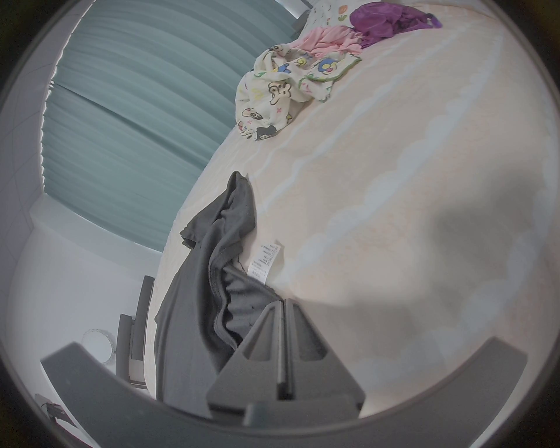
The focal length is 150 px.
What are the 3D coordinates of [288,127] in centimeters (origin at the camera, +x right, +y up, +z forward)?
(1.4, 14.4, 20.2)

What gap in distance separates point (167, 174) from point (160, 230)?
93.6 cm

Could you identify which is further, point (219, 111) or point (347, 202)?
point (219, 111)

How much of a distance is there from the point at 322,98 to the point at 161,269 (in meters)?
1.063

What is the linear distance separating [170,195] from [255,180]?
1.836 m

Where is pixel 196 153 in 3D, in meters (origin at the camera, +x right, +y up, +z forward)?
(-0.819, 0.699, 1.292)

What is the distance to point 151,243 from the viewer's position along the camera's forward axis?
6.361 ft

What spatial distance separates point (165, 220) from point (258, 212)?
219.6 cm

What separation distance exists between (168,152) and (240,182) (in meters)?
1.573

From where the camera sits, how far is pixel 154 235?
1.851 meters

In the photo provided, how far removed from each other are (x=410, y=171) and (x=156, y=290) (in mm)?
1025

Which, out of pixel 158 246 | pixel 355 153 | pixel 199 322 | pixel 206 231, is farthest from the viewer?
pixel 158 246

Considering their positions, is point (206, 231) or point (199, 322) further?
point (206, 231)

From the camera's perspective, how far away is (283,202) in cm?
13.7

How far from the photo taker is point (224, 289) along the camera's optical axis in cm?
13.2

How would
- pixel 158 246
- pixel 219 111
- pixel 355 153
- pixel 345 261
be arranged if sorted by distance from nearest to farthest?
pixel 345 261
pixel 355 153
pixel 219 111
pixel 158 246

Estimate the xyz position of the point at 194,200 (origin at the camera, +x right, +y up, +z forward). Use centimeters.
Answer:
(-41.1, 11.6, 66.4)

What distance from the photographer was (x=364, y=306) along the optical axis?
0.061 metres

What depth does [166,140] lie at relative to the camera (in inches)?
43.74

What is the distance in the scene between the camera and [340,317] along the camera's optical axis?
0.066 m

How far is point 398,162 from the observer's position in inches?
2.82

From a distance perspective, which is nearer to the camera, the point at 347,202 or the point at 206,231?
the point at 347,202

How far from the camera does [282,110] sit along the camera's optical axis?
0.190 meters
